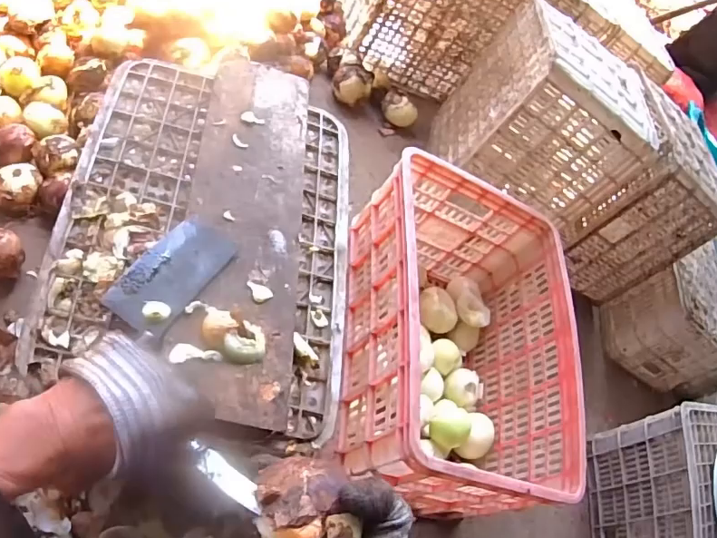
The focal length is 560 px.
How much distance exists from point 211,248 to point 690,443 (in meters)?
0.987

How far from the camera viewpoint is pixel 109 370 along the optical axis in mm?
326

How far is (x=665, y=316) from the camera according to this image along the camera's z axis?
1.237m

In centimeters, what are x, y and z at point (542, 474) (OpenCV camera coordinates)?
(31.0, 30.2, 81.7)

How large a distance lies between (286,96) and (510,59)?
54.6cm

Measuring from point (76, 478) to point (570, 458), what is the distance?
27.91 inches

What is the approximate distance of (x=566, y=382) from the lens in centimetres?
85.5

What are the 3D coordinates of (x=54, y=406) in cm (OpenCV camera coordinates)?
(-19.1, 8.5, 30.9)

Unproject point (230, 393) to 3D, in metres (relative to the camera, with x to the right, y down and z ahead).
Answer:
(-0.123, 0.121, 0.523)

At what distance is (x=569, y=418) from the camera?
2.701ft

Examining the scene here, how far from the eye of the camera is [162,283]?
53.8 centimetres

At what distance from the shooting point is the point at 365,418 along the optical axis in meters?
0.744

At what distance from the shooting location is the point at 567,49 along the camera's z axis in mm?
947

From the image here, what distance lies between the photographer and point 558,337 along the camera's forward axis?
904mm

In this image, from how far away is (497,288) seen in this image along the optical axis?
1072mm
